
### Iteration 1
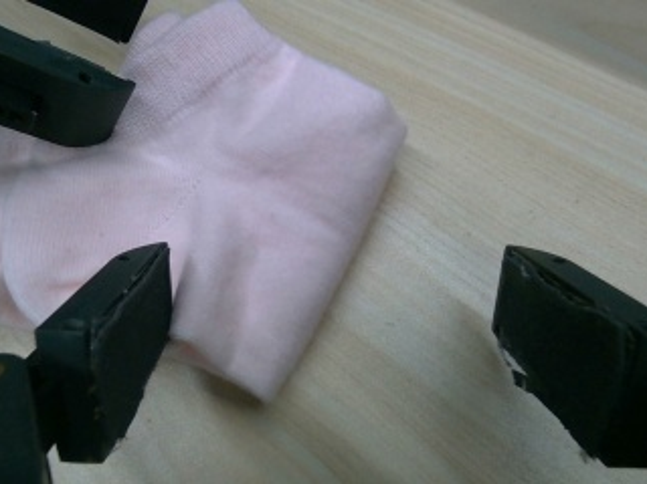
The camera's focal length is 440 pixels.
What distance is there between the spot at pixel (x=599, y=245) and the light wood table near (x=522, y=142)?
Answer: 0.037 meters
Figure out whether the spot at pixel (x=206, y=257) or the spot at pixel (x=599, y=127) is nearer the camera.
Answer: the spot at pixel (x=206, y=257)

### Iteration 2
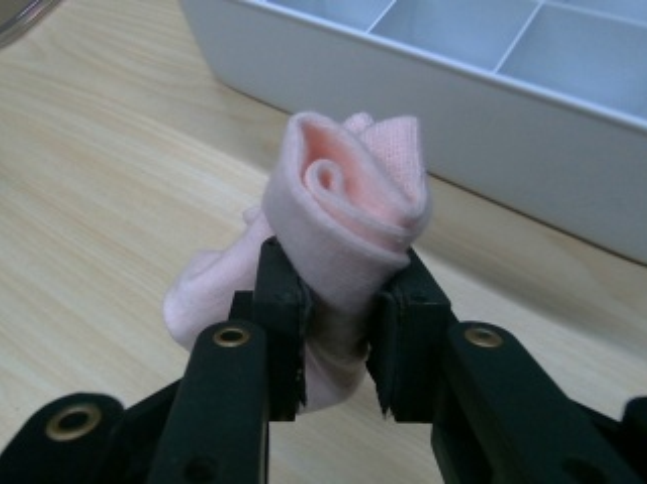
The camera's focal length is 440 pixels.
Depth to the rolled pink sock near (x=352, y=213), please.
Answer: 0.079 meters
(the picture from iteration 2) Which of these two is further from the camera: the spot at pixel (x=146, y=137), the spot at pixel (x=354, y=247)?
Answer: the spot at pixel (x=146, y=137)
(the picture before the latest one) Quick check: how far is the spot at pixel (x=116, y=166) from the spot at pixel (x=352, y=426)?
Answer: 0.083 meters

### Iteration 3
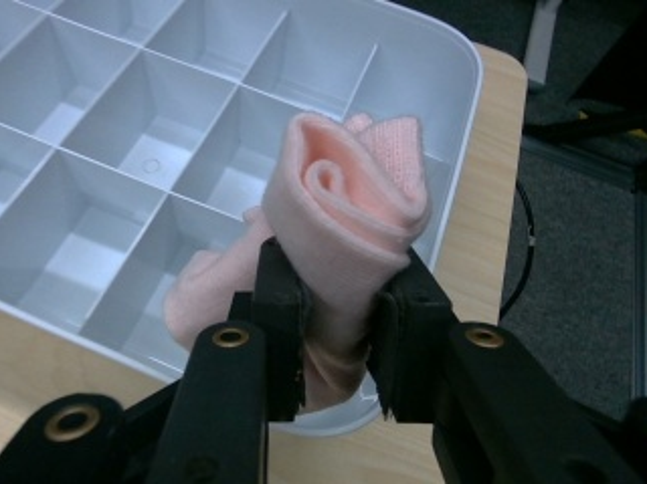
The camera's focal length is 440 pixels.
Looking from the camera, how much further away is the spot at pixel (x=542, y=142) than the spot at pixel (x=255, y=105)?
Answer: 0.962 meters
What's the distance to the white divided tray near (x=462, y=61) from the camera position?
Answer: 0.248 meters
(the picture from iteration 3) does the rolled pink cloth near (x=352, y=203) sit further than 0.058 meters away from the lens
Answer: yes
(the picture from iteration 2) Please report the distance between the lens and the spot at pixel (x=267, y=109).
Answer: 0.270 meters
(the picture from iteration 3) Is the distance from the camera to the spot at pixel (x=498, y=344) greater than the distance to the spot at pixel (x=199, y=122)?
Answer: no
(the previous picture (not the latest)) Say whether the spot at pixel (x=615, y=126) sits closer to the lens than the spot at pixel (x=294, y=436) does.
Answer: yes
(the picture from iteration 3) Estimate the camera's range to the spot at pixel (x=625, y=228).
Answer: 1.159 meters
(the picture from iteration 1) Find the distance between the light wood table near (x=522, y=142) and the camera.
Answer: 0.138 meters
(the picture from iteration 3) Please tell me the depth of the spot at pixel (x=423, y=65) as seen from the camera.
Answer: 0.268 meters
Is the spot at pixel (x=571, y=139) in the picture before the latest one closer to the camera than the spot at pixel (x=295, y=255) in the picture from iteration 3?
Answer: no
